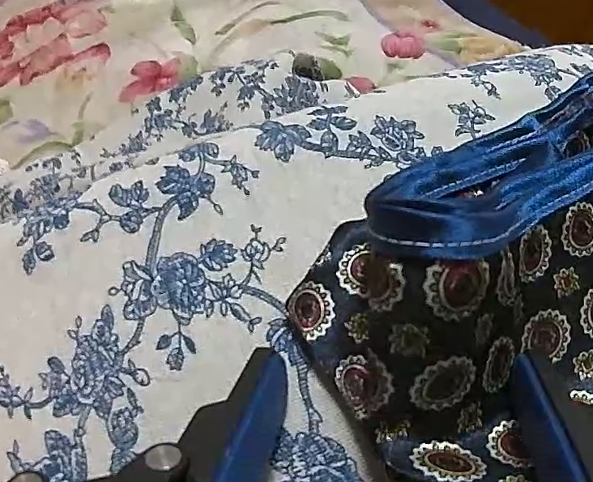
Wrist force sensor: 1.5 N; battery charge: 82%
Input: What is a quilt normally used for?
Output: Keeping warm in bed
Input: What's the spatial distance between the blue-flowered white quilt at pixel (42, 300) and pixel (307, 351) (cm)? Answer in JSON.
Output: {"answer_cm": 8.6}
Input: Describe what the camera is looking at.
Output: Two blue and black gripper fingers reach in from the bottom of the view over a bed-like spread of patterned fabrics. On the right is a dark cloth item with round medallion patterns and shiny blue trim, lying on white fabric with blue flowers. Behind that is a pale fabric with pink flowers and green leaves.
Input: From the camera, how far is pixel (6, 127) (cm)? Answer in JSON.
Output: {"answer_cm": 59.5}
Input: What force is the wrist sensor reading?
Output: 1.5 N
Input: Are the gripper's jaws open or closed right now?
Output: The gripper is open, with a wide gap between its jaws.
